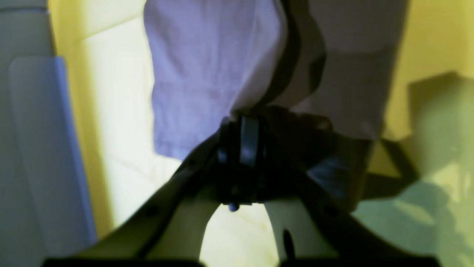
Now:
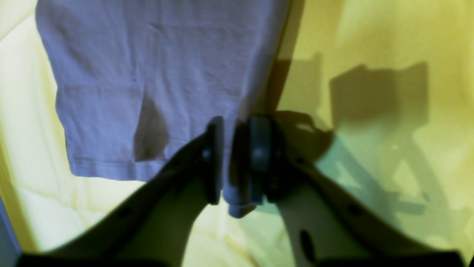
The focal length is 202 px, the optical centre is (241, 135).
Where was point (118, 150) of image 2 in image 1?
[191, 140]
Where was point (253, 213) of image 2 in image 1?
hidden
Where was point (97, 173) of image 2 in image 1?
[171, 155]
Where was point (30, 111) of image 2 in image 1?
[130, 100]
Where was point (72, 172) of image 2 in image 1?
[153, 152]
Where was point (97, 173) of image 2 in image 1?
[172, 155]
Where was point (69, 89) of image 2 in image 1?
[162, 85]
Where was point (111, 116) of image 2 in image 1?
[191, 112]
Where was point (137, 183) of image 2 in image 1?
hidden
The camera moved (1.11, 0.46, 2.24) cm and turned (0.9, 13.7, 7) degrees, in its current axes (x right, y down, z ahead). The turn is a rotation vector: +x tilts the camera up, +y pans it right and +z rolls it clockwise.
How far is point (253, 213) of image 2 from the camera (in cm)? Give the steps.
In image 1: hidden, so can't triangulate
Depth: about 16.8 cm
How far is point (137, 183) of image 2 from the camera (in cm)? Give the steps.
In image 1: hidden, so can't triangulate
Depth: about 21.1 cm
